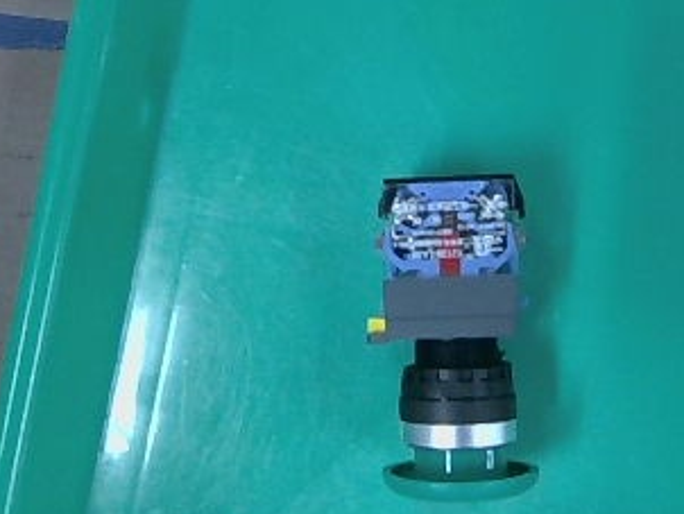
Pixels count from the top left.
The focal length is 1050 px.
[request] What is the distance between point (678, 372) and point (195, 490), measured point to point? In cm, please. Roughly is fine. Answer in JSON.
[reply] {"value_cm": 13}
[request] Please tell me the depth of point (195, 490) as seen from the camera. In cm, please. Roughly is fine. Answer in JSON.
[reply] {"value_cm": 29}
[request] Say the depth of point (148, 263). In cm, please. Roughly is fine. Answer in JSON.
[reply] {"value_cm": 29}
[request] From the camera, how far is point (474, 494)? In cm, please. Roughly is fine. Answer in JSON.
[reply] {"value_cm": 25}
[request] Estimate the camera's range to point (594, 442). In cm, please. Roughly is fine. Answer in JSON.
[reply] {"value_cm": 28}
